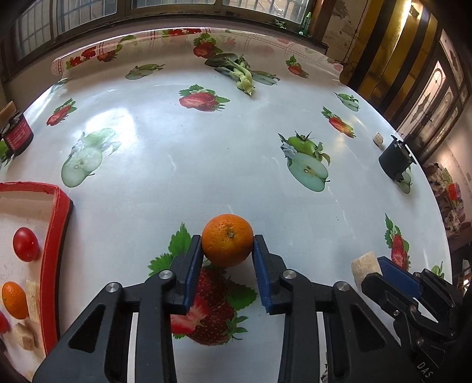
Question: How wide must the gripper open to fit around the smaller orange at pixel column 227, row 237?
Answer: ~0.033 m

